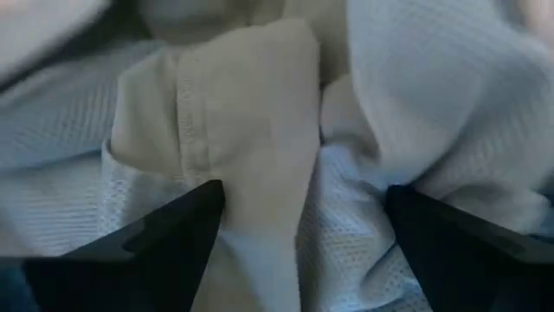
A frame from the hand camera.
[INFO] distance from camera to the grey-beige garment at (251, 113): 10.8cm
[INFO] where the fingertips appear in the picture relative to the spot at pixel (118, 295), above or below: above
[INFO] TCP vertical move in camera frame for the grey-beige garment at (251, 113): up
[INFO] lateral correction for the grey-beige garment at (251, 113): 2.0cm to the left
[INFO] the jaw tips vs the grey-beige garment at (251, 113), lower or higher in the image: lower
